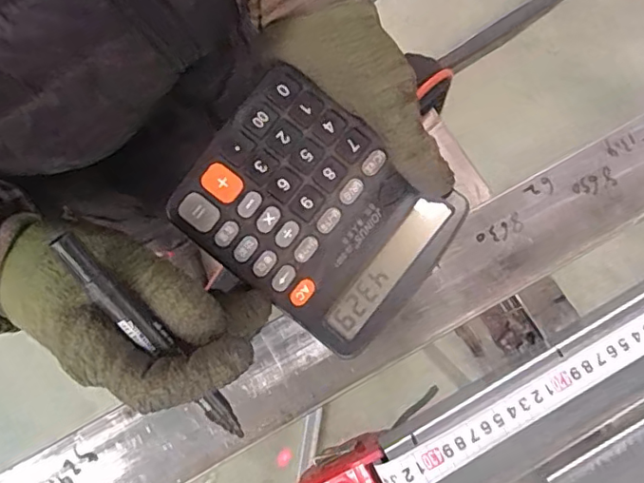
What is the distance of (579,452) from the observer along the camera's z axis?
36.9cm

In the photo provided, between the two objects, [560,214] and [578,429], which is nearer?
[578,429]

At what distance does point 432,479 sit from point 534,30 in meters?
1.298

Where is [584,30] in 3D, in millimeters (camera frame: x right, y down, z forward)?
(650, -521, 1377)

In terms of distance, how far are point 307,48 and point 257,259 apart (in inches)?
4.86

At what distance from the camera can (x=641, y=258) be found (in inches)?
50.85

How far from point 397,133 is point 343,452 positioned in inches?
10.06

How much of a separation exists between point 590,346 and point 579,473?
0.082m

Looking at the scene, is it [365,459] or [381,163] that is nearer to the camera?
[381,163]

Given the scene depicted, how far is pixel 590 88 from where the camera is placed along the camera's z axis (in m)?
1.330

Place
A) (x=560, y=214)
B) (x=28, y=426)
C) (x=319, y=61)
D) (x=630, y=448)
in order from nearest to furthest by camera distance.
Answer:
1. (x=319, y=61)
2. (x=630, y=448)
3. (x=560, y=214)
4. (x=28, y=426)

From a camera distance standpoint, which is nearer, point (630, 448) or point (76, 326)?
point (76, 326)

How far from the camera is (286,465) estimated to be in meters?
1.203

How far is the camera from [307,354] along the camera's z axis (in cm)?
44.0

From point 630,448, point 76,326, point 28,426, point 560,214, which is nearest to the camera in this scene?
point 76,326

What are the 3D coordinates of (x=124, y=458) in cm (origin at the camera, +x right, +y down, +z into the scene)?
(-15.1, 16.7, 42.7)

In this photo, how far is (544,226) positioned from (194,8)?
0.330m

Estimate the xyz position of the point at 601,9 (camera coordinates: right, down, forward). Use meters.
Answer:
(0.698, -0.580, 1.388)

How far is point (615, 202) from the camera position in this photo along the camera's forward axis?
0.465 meters

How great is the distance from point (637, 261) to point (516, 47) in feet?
1.929

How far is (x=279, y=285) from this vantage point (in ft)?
1.069

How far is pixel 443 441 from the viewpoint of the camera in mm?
364

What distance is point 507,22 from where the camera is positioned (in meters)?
1.391
